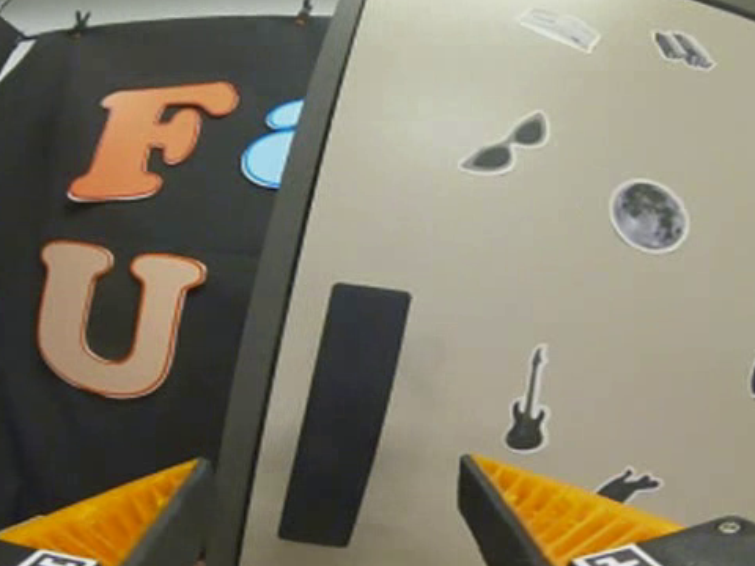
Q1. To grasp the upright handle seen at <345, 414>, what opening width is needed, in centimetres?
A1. 3.6

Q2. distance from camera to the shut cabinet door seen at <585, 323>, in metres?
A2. 0.217

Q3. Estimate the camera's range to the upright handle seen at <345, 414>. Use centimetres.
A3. 21.6

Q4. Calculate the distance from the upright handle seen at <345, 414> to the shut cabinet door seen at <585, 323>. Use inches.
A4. 4.9

